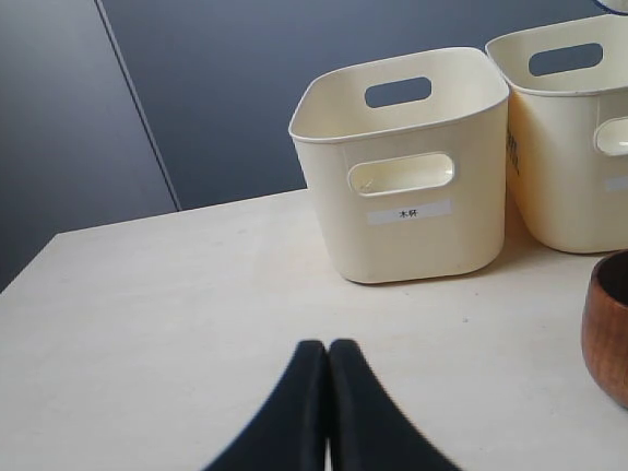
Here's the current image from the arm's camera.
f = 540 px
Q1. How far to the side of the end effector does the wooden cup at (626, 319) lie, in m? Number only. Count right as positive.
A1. +0.164

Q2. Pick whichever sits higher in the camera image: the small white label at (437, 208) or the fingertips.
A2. the small white label at (437, 208)

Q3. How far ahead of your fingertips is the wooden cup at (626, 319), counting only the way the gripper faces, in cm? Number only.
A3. 15.9

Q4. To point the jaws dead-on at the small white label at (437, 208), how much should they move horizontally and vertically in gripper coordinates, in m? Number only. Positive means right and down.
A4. +0.097, +0.064

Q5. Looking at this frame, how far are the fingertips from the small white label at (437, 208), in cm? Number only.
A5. 35.2

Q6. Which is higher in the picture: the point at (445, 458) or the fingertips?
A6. the fingertips

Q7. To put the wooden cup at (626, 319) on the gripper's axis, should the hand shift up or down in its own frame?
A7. down

